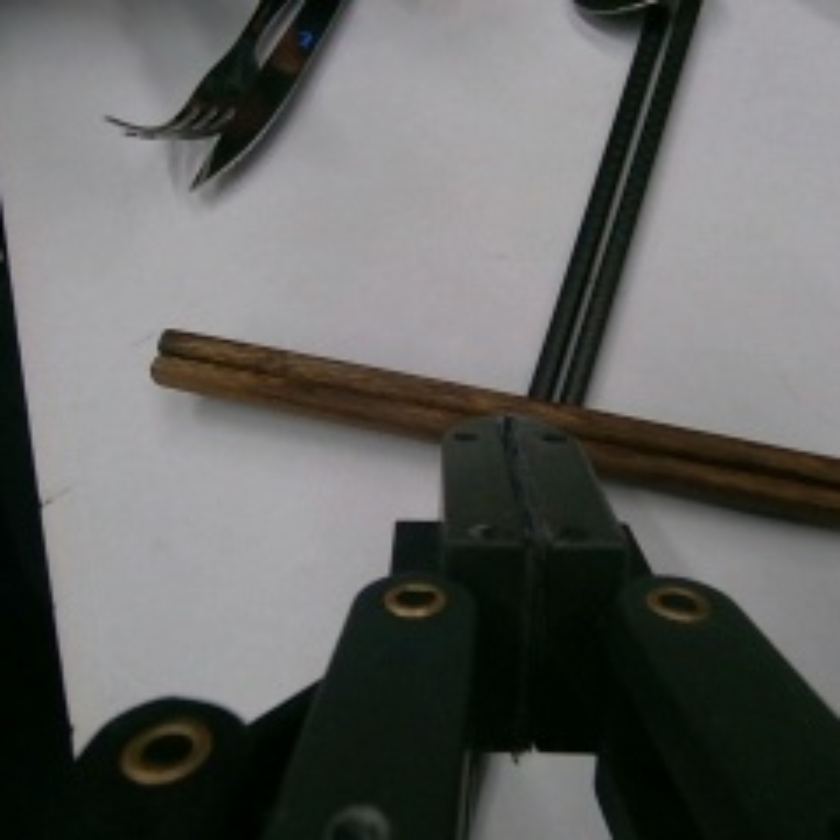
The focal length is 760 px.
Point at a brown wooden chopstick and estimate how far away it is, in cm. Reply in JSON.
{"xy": [754, 477], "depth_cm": 13.5}
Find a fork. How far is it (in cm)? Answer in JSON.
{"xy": [201, 117], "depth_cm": 23.1}
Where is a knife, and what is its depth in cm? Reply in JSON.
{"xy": [299, 43], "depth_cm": 24.4}
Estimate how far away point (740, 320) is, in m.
0.16
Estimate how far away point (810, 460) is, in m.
0.13
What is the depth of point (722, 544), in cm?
13.5
